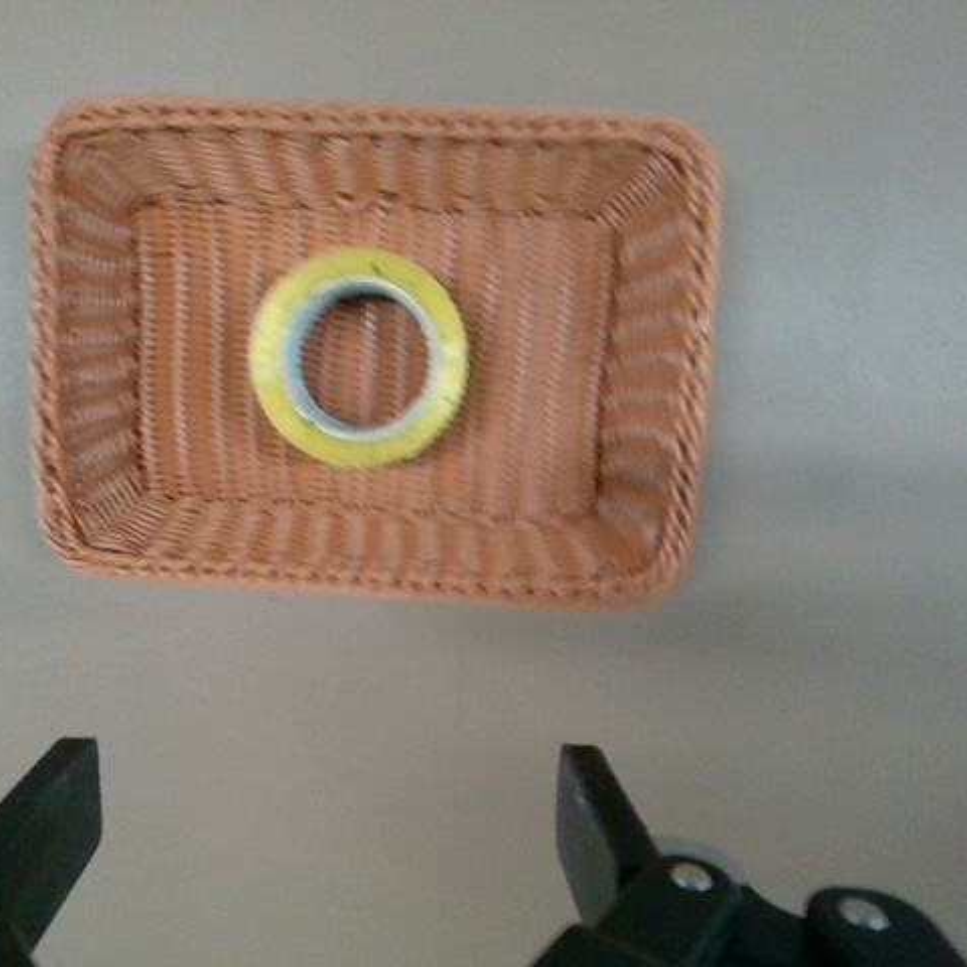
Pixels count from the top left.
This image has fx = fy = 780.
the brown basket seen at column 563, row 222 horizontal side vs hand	right
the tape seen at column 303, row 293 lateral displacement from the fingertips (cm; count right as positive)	-3
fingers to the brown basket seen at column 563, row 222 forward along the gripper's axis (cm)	29
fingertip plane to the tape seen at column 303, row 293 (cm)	25
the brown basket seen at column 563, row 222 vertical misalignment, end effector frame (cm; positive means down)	-19
